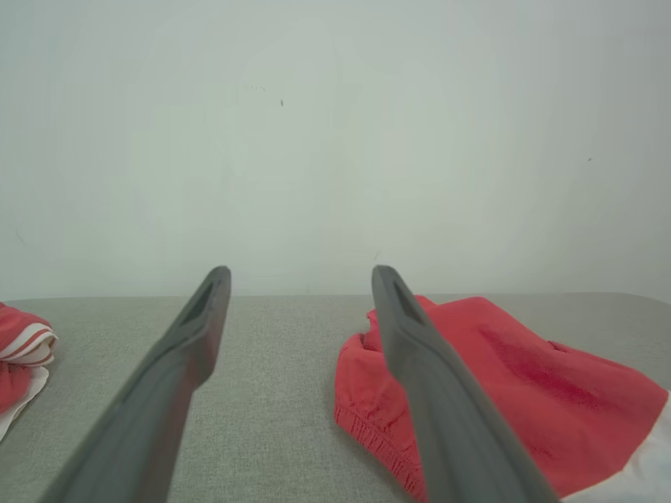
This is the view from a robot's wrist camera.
viewer distance to point (513, 275): 74.6 cm
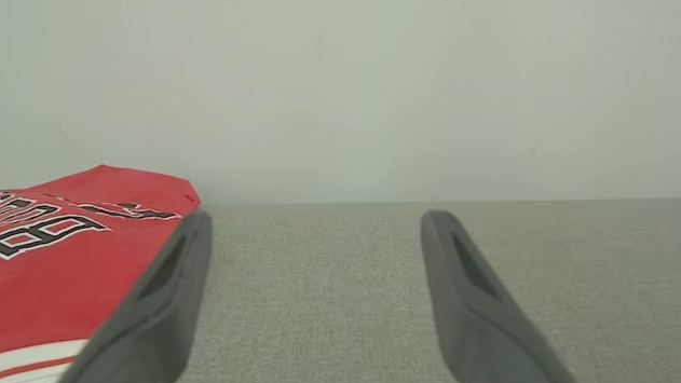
viewer distance to point (264, 263): 39.2 cm
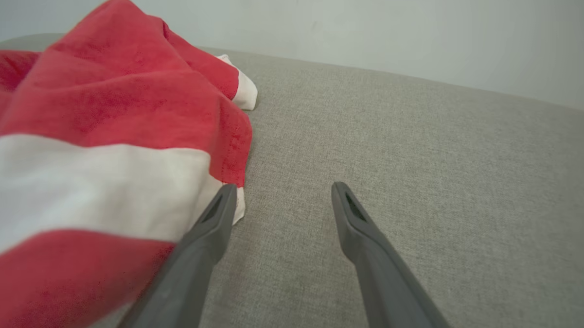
viewer distance to point (354, 39): 44.4 cm
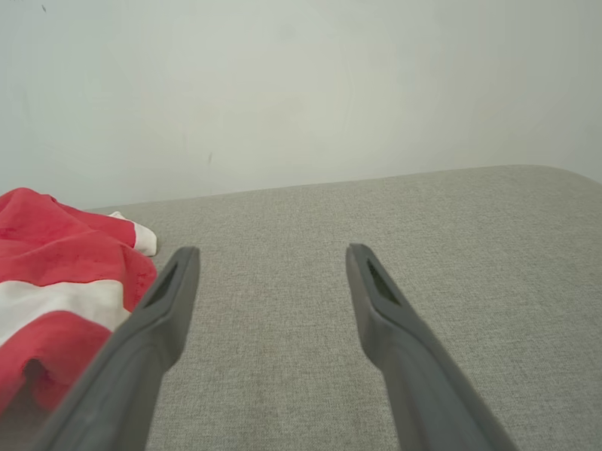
viewer distance to point (164, 122): 58.7 cm
